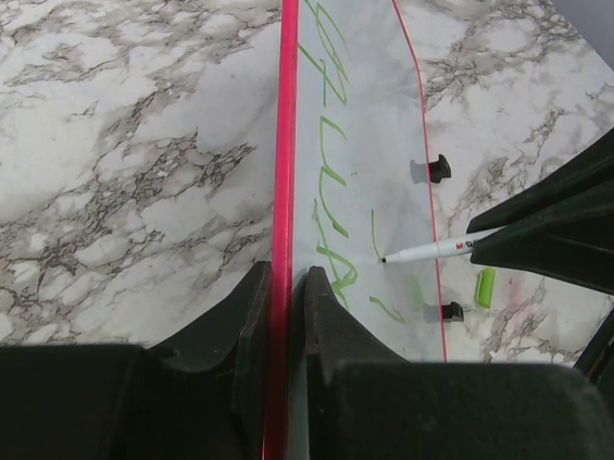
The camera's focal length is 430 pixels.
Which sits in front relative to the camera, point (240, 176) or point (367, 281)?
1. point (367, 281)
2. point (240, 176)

1

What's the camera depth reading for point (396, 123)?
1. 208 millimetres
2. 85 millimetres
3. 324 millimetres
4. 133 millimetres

3

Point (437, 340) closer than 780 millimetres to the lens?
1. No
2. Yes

2

